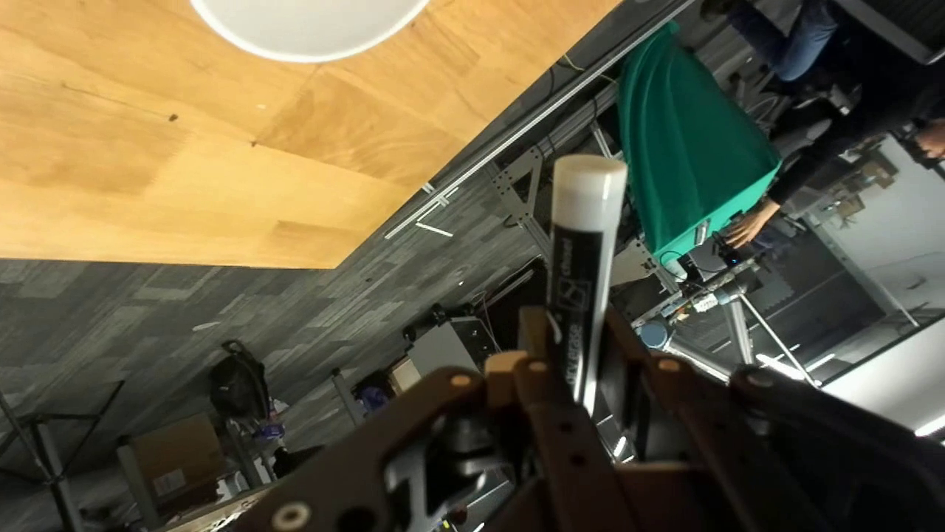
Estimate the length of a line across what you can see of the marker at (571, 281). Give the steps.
Actual size ≈ 1.6 cm
Opposite edges: (549, 279), (609, 286)
Size in pixels = √((609 - 549)² + (286 - 279)²) = 60 px
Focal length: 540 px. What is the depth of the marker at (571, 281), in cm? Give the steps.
Distance from the camera = focal length × actual size / size in pixels = 540 × 1.6 / 60 = 14.4 cm
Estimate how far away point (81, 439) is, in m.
2.475
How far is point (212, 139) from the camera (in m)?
0.368
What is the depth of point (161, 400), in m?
2.659
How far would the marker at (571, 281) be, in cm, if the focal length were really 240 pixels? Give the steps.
Distance from the camera = focal length × actual size / size in pixels = 240 × 1.6 / 60 = 6.4 cm
